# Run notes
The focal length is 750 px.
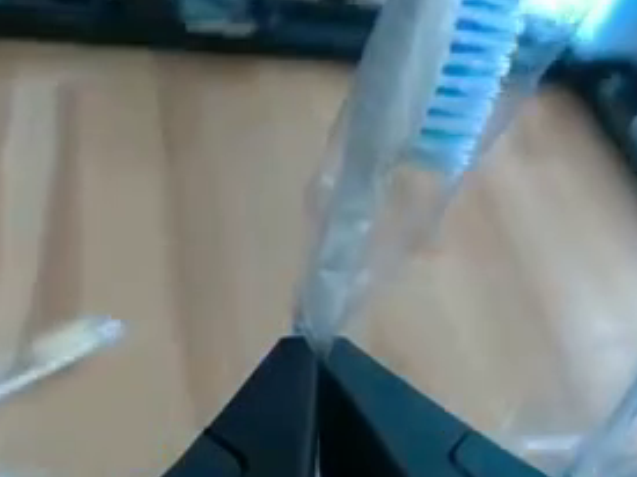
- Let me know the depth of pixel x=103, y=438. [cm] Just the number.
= 33
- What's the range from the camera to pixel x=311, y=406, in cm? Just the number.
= 8
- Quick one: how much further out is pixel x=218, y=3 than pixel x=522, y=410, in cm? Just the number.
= 16
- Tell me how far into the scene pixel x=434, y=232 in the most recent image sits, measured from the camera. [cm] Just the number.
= 48
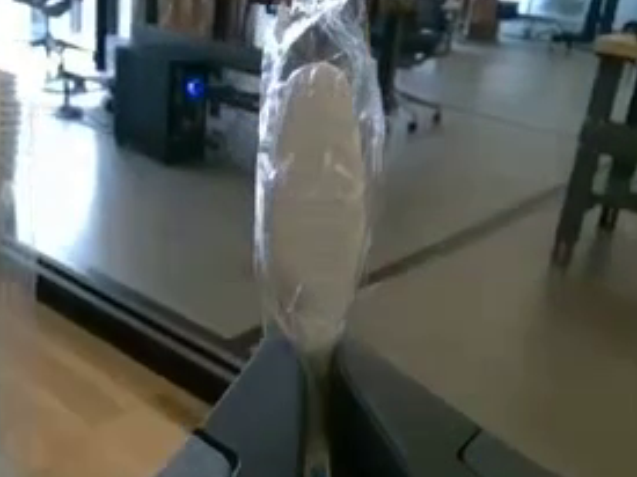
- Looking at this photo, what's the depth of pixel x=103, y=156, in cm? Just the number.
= 333
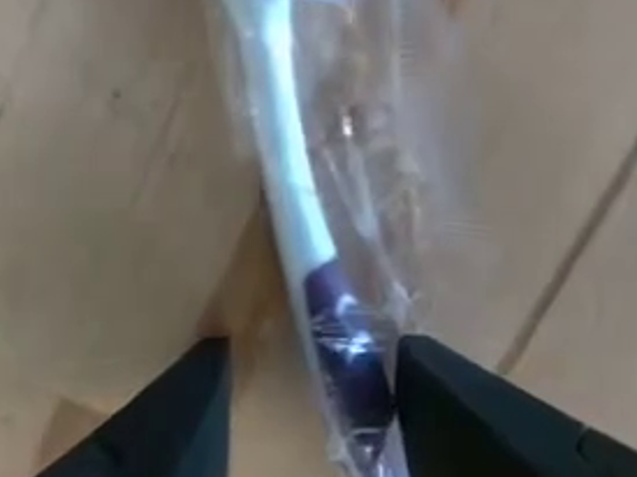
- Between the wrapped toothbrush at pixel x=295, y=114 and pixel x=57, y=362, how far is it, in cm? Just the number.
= 5
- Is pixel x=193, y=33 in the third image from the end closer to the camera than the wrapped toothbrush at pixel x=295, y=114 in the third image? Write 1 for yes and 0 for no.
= 0
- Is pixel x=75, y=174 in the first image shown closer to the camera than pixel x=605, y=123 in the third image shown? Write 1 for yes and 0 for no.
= 0
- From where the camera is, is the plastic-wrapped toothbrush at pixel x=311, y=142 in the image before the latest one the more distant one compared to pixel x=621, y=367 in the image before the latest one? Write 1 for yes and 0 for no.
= 0
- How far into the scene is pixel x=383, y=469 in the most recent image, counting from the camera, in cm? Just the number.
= 10
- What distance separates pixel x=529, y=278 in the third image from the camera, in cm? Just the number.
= 11
